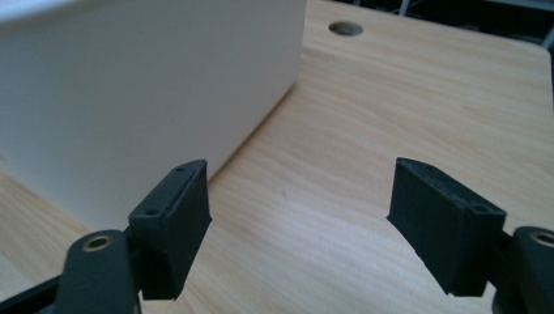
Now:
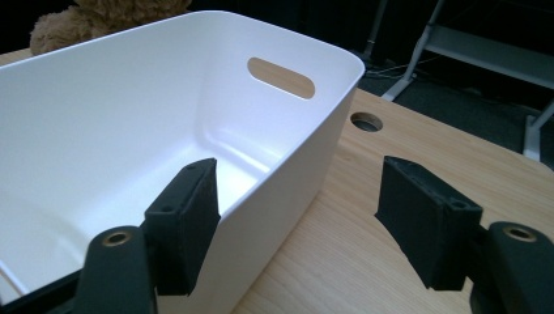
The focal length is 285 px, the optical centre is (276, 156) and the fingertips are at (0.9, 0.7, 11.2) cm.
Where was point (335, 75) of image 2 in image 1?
out of view
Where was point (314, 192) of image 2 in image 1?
[287, 87]
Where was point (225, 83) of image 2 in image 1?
out of view
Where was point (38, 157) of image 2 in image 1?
out of view
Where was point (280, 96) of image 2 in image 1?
out of view
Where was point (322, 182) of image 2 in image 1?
[296, 79]
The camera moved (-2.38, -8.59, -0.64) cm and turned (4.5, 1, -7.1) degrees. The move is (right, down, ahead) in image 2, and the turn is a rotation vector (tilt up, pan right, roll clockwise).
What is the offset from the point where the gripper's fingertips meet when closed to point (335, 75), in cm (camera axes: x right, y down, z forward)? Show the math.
In image 1: out of view, so can't triangulate
Depth by eye ≈ 26.7 cm
Right of the camera = (x - centre x) · depth / focal length = (335 - 276) · 26.7 / 285 = 5.5 cm
Down from the camera = (y - centre y) · depth / focal length = (75 - 156) · 26.7 / 285 = -7.6 cm
Offset = (right, down, depth) - fingertips = (5.5, -7.6, 26.7) - (0.9, 0.7, 11.2) = (4.6, -8.3, 15.5) cm
Is that point where the fingertips would close? no
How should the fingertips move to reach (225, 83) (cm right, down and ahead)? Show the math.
In image 1: out of view, so can't triangulate
Depth by eye ≈ 33.2 cm
Right of the camera = (x - centre x) · depth / focal length = (225 - 276) · 33.2 / 285 = -5.9 cm
Down from the camera = (y - centre y) · depth / focal length = (83 - 156) · 33.2 / 285 = -8.5 cm
Offset = (right, down, depth) - fingertips = (-5.9, -8.5, 33.2) - (0.9, 0.7, 11.2) = (-6.8, -9.2, 22.0) cm
Is that point where the fingertips would close? no
